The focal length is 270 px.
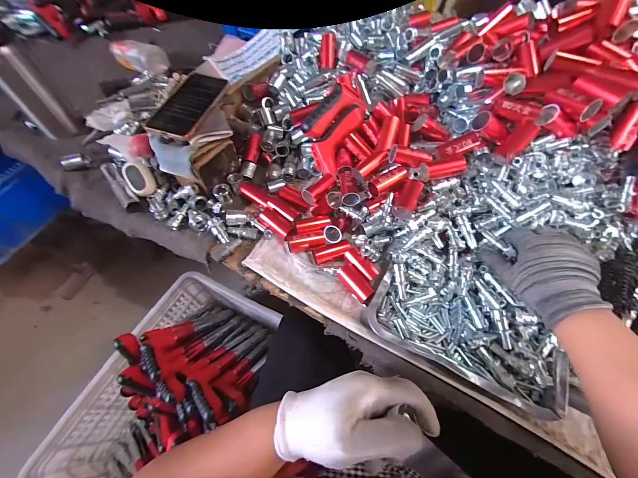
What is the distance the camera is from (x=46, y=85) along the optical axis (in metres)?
0.53

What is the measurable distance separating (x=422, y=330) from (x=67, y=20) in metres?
1.30

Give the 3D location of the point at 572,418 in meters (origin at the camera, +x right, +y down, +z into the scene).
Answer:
(0.332, 0.236, 0.350)

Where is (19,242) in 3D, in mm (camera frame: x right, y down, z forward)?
(-843, 11, 757)

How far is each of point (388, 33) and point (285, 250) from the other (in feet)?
1.78

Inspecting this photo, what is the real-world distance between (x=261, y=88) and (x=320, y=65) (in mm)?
132

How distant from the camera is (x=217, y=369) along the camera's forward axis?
2.172 feet

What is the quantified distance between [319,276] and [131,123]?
518mm

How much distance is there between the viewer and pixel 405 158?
0.43 m

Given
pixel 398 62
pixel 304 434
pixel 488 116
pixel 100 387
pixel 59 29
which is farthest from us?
pixel 59 29

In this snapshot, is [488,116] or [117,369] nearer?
[488,116]

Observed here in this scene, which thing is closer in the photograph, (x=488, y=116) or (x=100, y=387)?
(x=488, y=116)

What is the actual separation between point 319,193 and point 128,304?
1.24 m

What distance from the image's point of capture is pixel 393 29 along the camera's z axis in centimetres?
59.7

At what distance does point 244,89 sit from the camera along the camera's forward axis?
54.5 cm

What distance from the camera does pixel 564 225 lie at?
1.300 ft

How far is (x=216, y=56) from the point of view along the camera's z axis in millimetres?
622

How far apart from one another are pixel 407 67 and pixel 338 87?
0.586 feet

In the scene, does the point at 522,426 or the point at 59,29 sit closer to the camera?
the point at 522,426

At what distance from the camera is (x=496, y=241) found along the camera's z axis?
389mm

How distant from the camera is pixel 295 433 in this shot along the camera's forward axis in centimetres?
23.4

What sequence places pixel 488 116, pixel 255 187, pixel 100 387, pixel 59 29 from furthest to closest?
pixel 59 29 > pixel 100 387 > pixel 255 187 > pixel 488 116

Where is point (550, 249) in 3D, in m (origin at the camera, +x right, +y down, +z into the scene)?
(0.267, 0.012, 0.309)
